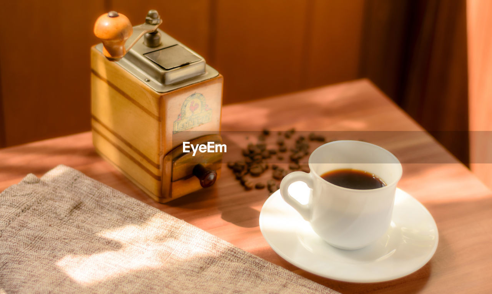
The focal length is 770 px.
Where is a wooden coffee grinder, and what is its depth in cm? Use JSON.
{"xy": [154, 107], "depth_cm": 66.1}
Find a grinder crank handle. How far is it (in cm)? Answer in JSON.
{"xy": [122, 32], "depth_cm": 64.8}
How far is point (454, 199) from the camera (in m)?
0.74
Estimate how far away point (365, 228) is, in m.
0.63
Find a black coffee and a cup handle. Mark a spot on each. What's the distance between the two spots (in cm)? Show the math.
Black coffee: pixel (353, 179), depth ≈ 66.7 cm
Cup handle: pixel (290, 198), depth ≈ 64.7 cm
Difference across the image ≈ 5.8 cm
Depth difference = 66.7 - 64.7 = 2.0 cm
Distance = √(difference across the image² + depth difference²) = √(5.8² + 2.0²) = 6.1 cm
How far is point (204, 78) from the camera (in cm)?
68.2
